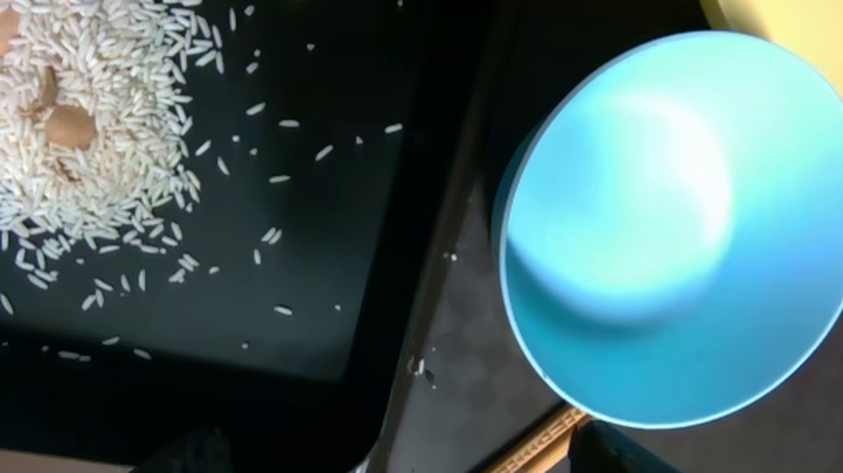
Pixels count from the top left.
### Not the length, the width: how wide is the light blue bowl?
~12.0 centimeters.

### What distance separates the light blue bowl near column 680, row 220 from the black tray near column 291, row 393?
~16.2 centimeters.

